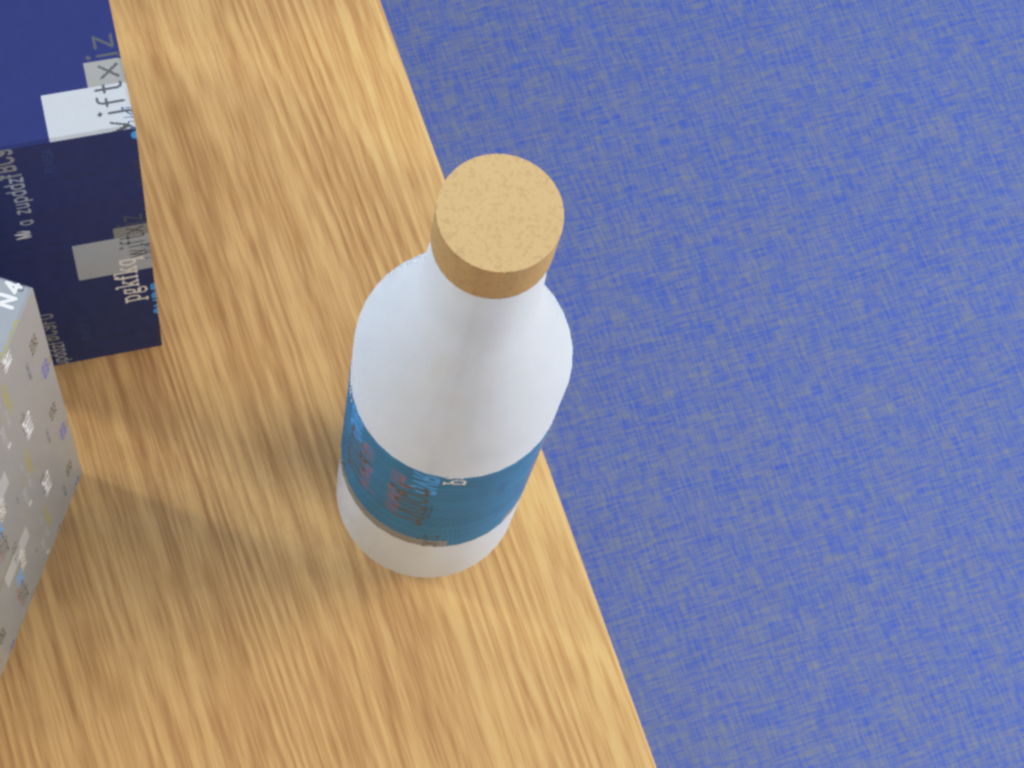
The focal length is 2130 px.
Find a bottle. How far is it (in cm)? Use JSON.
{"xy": [456, 375], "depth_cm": 54.7}
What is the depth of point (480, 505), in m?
0.63
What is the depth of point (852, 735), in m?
1.45
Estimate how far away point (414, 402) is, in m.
0.56
